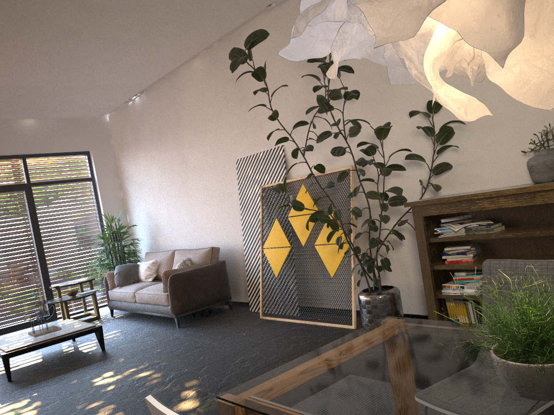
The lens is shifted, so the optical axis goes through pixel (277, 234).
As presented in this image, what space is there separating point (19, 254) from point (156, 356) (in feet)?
14.9

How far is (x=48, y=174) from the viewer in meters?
8.51

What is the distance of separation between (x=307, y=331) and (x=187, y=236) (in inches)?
133

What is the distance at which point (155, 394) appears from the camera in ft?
12.6

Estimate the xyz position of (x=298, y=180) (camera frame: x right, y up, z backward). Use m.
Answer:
(0.24, 0.61, -5.48)

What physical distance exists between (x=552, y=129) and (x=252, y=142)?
3.52 m

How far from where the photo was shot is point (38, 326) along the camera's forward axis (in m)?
8.00

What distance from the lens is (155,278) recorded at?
25.2ft

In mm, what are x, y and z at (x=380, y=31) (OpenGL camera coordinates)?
(230, 452, -1069)

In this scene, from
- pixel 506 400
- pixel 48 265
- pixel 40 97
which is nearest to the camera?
pixel 506 400

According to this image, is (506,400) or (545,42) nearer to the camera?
(545,42)

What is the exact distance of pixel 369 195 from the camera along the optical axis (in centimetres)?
401

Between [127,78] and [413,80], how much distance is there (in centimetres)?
585

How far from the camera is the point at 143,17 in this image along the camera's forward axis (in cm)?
483

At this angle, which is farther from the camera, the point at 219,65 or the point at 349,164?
the point at 219,65

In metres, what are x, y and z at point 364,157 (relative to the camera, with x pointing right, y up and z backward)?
(0.88, 0.77, -4.81)

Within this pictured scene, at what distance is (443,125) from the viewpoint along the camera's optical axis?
398 cm

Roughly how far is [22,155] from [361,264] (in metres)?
6.52

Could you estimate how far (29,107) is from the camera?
7.29 m

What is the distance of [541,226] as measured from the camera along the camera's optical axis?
358cm

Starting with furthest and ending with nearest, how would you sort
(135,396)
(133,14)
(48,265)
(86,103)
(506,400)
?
1. (48,265)
2. (86,103)
3. (133,14)
4. (135,396)
5. (506,400)

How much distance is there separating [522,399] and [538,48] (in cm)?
88

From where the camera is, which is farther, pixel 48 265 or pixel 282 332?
pixel 48 265
